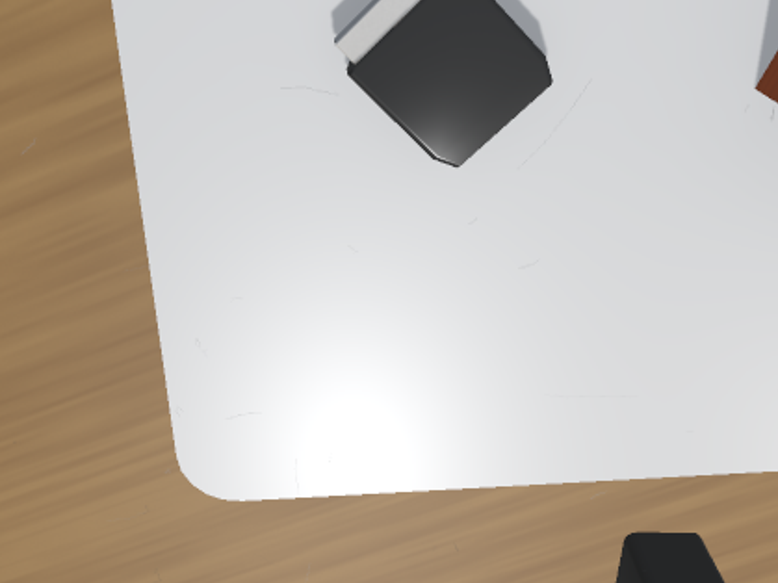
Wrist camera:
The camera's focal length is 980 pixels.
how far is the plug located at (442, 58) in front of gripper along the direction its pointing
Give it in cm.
The plug located at (442, 58) is 11.5 cm ahead.
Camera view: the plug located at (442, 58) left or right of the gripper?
Hmm, right.
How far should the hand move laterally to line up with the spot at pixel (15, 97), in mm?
Should be 70 mm left.
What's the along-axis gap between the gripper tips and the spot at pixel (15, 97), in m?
Still 0.123 m.
